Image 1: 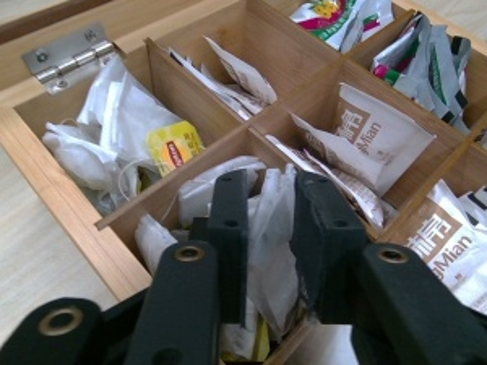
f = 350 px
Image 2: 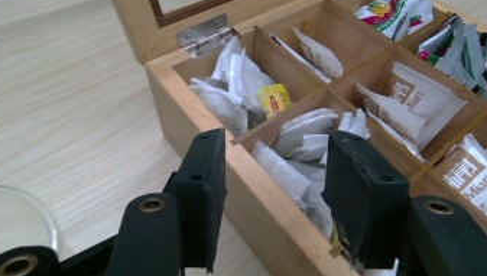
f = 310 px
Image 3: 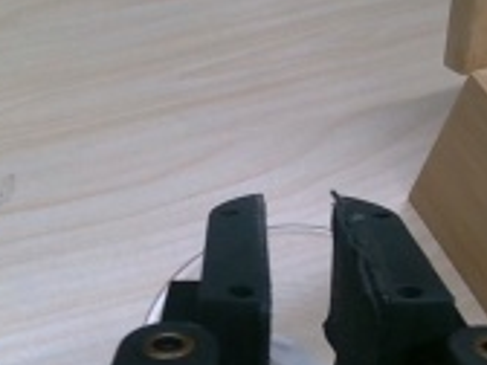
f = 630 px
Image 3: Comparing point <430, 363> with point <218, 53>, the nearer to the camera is point <430, 363>.
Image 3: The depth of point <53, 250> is 25.2cm.
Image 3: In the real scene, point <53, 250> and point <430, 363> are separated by 20.2cm, point to point.
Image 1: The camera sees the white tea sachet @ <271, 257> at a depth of 9.9cm.
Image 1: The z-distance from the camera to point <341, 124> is 18.3cm.
